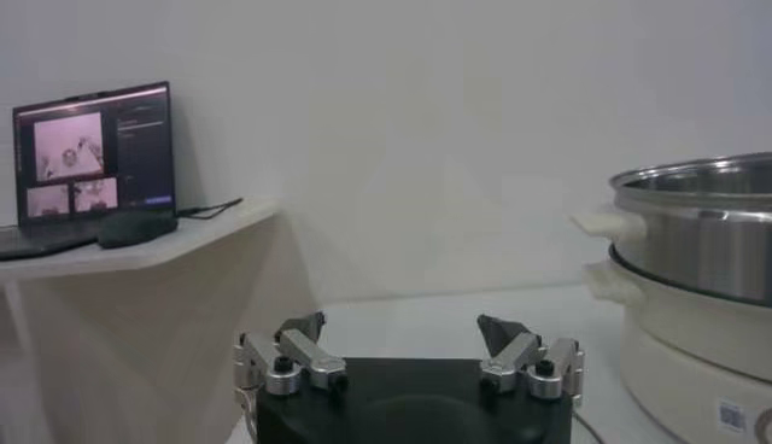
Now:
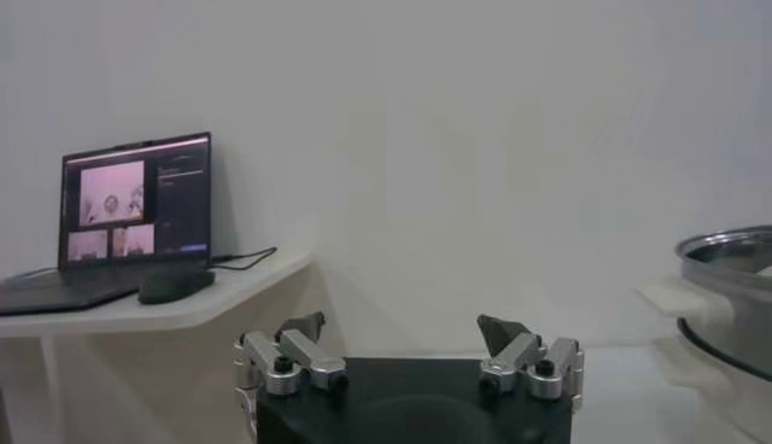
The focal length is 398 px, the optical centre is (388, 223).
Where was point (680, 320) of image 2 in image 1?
[611, 246]
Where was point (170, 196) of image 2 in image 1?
[131, 148]
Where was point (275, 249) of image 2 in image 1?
[241, 199]
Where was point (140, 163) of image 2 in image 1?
[97, 115]
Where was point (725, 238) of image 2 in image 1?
[656, 172]
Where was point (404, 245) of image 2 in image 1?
[368, 193]
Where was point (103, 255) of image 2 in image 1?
[64, 210]
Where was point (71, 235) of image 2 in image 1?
[30, 191]
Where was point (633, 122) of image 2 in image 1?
[588, 67]
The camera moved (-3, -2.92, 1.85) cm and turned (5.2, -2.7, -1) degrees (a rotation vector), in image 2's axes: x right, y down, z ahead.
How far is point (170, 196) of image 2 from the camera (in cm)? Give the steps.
Match in image 1: (131, 148)
Lens distortion: small
Without the rotation = (131, 148) rotated by (-5.2, 2.7, 1) degrees = (161, 182)
Shift in y = 182 - 196 = -14 px
Pixels from centre = 182 - 223 = -41 px
Depth = (focal length * move down - pixels from centre * move ahead) / shift = (398 * (-2.92) - (-41) * 1.85) / (-14) = (-1162.16 - (-75.85)) / (-14) = -1086.31 / (-14) = 77.6 cm
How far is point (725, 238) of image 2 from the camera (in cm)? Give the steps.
Match in image 1: (656, 172)
Lens distortion: small
Without the rotation = (656, 172) rotated by (-5.2, 2.7, 1) degrees = (683, 212)
Shift in x = 683 - 725 = -42 px
Pixels from centre = 683 - 388 = 295 px
Depth = (focal length * move right - pixels from centre * move ahead) / shift = (398 * (-3) - 295 * 1.85) / (-42) = (-1194 - 545.75) / (-42) = -1739.75 / (-42) = 41.4 cm
